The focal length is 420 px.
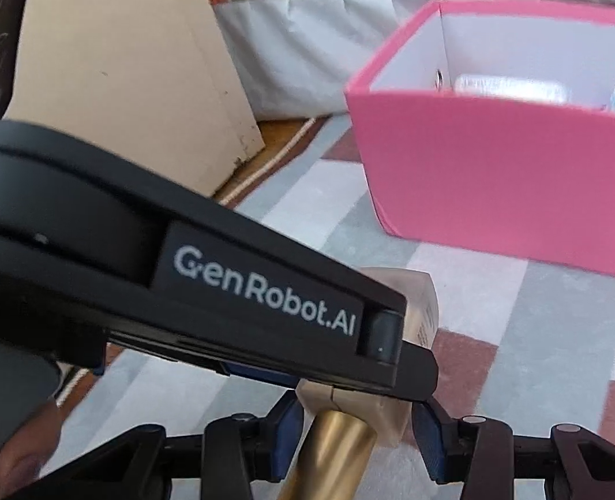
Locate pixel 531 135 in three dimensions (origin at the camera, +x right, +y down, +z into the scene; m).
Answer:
(0.105, -0.058, 0.181)

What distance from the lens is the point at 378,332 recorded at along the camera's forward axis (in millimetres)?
78

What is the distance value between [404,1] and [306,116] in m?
0.164

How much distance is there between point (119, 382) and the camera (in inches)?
10.75

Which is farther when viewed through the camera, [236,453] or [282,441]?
[282,441]

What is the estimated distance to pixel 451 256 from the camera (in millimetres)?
262

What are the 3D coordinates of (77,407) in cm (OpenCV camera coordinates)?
(-17.4, 10.9, 26.9)

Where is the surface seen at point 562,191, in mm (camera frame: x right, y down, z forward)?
(130, -34, 194)

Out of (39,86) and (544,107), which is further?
(39,86)

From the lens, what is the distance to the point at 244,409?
0.229 meters

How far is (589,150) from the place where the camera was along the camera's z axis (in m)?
0.168

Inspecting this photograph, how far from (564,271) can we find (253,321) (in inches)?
9.17

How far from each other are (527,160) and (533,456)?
16.0 cm

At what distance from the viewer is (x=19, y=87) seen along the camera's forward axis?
0.738 feet

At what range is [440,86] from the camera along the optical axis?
36.1cm

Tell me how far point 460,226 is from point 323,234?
103mm

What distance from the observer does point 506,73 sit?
34.5cm

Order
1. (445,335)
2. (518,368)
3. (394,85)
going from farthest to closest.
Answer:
(394,85), (445,335), (518,368)

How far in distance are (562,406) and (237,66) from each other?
0.442m

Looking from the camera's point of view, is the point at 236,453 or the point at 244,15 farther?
the point at 244,15

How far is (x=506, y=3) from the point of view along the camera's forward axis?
0.295m

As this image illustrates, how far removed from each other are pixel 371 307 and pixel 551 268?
206 millimetres

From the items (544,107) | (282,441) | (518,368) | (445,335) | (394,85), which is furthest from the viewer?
(394,85)
